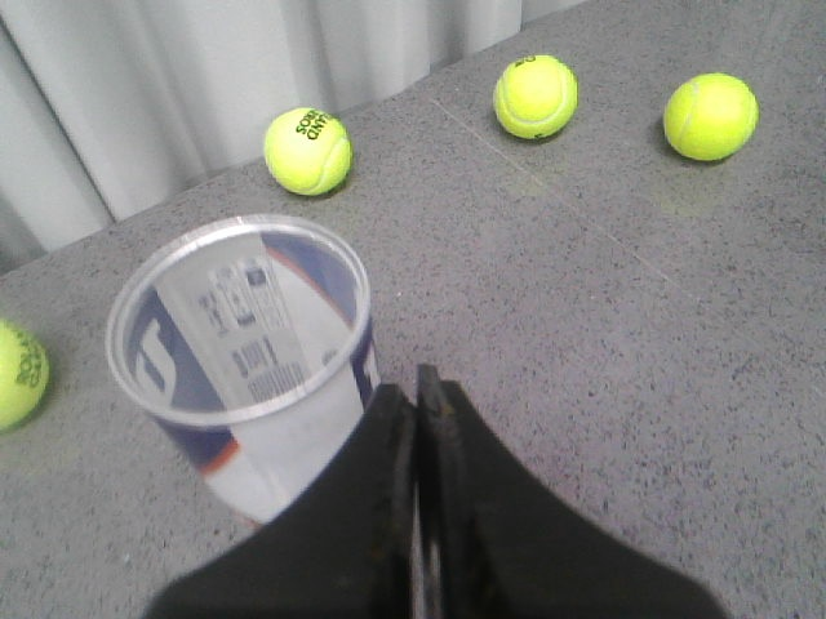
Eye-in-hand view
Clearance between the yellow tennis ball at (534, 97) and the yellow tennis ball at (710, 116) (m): 0.067
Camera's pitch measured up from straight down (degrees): 35
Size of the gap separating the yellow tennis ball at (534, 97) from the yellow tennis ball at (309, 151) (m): 0.126
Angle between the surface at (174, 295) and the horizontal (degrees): 83
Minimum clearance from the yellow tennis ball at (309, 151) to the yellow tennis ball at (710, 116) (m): 0.246
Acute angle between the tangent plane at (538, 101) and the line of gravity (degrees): 37
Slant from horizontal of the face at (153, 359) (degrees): 80
